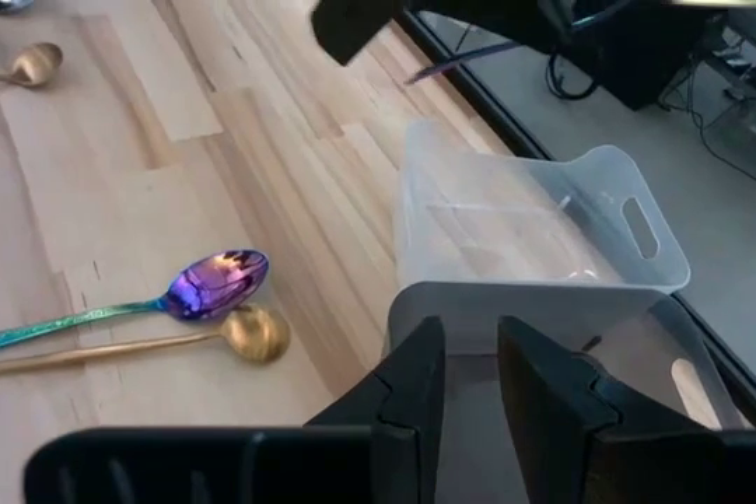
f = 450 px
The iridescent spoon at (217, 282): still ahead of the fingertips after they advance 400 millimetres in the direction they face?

No.

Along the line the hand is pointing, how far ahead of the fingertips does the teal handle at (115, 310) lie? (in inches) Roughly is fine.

6 inches from the fingertips.

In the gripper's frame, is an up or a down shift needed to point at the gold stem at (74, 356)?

In the gripper's frame, the vertical direction toward the gold stem at (74, 356) is down.

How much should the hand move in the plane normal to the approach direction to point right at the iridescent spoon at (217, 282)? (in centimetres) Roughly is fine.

Go 14 centimetres left and 6 centimetres down.

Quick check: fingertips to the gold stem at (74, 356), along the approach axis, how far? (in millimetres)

About 117 millimetres along the axis.

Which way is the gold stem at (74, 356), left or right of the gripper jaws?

I'm going with left.

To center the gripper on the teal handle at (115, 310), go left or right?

I'd say left.

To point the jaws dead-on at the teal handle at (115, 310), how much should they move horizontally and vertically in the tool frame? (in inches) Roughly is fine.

The gripper should go 8 inches left and 3 inches down.

